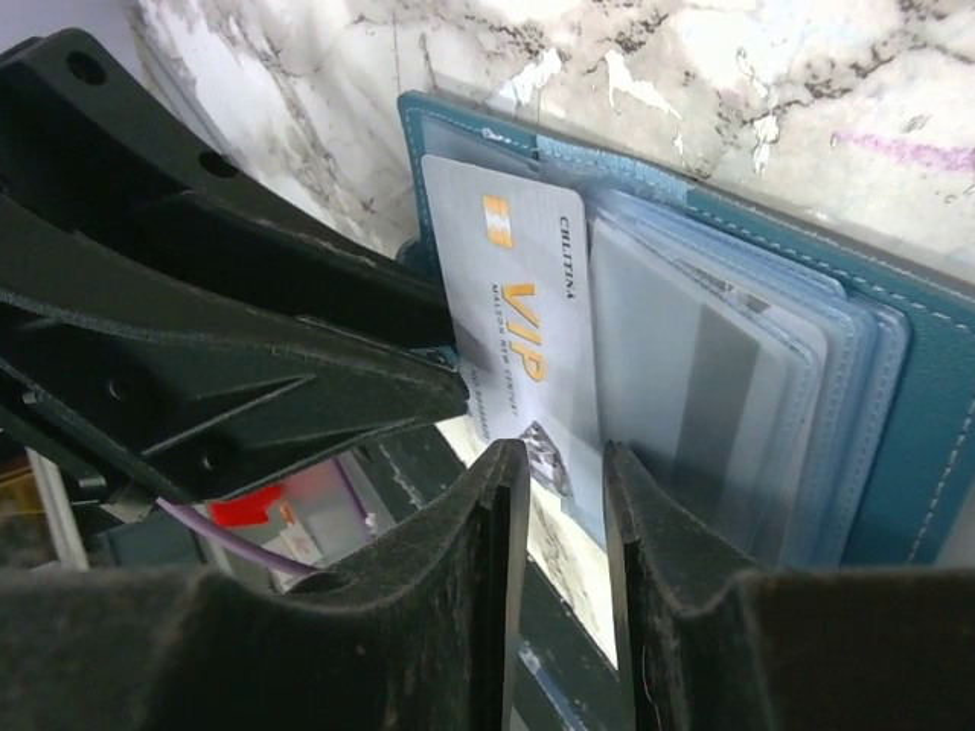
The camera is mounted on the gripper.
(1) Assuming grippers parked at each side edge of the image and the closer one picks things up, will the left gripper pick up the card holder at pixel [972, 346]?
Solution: No
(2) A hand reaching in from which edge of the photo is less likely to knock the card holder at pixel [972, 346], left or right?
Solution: Left
